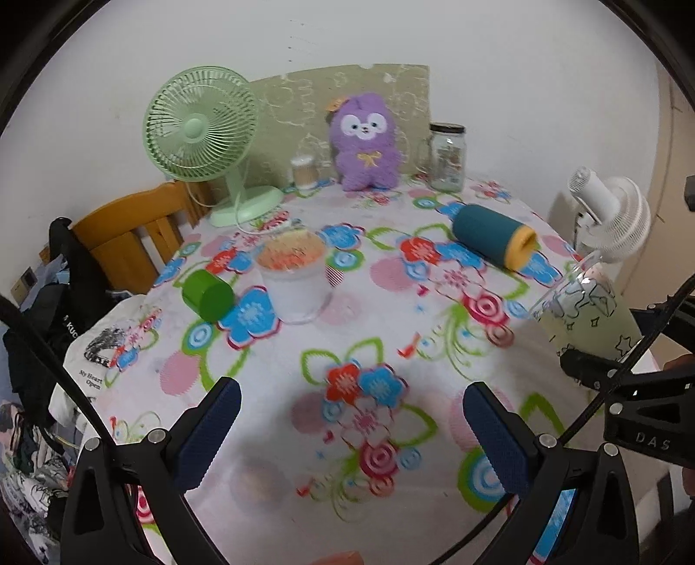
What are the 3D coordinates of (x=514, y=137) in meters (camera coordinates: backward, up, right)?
(-0.511, 0.443, 0.441)

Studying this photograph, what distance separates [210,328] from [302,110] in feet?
1.656

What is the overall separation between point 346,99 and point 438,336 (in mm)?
510

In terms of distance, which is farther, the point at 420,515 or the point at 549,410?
the point at 549,410

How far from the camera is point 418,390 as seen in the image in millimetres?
204

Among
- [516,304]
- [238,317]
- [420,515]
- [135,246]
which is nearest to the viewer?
[420,515]

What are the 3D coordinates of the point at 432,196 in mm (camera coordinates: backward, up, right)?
(-476, 210, 162)

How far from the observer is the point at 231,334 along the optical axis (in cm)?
27.0

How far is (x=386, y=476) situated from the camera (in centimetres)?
15.7

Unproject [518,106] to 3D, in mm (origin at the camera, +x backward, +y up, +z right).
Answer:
(-446, 513, 438)

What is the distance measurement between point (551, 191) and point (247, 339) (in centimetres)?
90.2

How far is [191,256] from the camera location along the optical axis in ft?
1.361

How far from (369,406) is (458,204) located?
16.12 inches

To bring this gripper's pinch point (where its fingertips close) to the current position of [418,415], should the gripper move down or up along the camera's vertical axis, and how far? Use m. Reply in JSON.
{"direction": "down", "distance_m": 0.051}

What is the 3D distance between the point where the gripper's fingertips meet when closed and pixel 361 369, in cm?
9.8

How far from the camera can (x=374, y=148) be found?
0.464 m

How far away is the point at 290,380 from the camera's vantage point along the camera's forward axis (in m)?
0.224

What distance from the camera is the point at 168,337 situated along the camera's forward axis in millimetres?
276

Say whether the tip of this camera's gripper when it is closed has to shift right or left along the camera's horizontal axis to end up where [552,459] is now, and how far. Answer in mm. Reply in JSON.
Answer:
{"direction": "right", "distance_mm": 60}

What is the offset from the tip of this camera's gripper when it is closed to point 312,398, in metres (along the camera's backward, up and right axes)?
(-0.079, -0.043, -0.031)

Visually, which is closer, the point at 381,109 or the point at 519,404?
the point at 519,404

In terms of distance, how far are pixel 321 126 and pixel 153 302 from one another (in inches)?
19.62

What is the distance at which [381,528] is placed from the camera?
129mm

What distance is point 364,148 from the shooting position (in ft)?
1.518

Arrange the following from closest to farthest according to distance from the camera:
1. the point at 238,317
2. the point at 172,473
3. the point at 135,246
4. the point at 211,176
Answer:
the point at 172,473 < the point at 238,317 < the point at 211,176 < the point at 135,246

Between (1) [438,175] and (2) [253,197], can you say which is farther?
(2) [253,197]

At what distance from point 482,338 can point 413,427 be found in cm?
11.0
